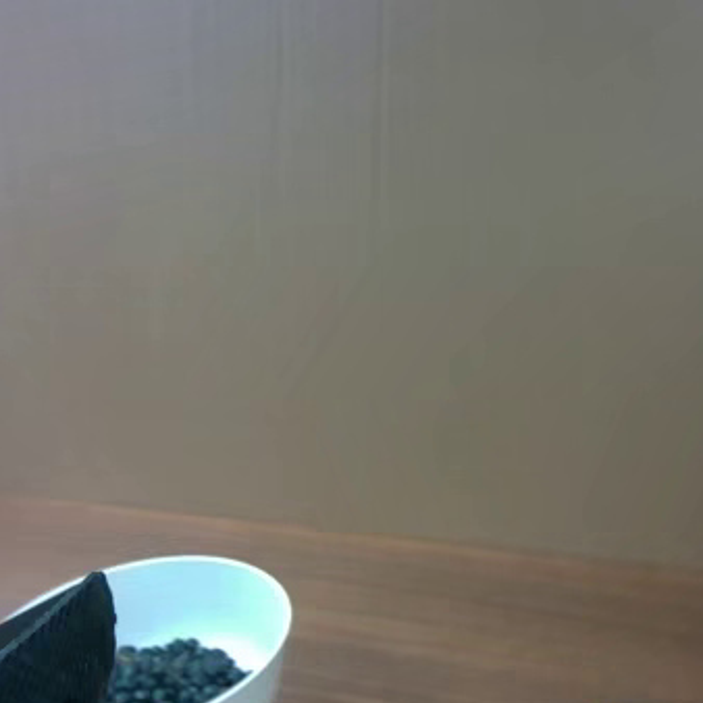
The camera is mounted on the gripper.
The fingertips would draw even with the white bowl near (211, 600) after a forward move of 27.5 centimetres.
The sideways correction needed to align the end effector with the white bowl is 15.7 centimetres left.
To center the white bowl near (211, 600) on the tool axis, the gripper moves 15.7 centimetres left and 25.5 centimetres down.
